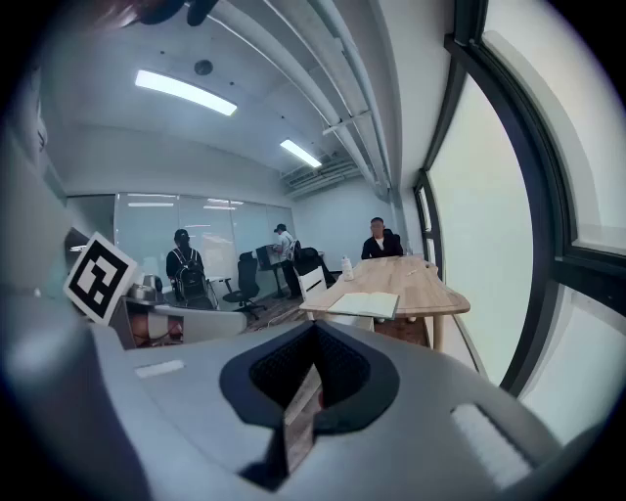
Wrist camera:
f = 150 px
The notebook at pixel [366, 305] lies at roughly sixty-one centimetres from the camera.
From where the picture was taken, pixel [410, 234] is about two hundred forty-one centimetres away.
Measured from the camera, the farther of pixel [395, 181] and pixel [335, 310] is pixel [395, 181].
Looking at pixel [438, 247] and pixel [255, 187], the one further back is pixel [255, 187].
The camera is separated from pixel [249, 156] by two hundred ninety-nine centimetres.
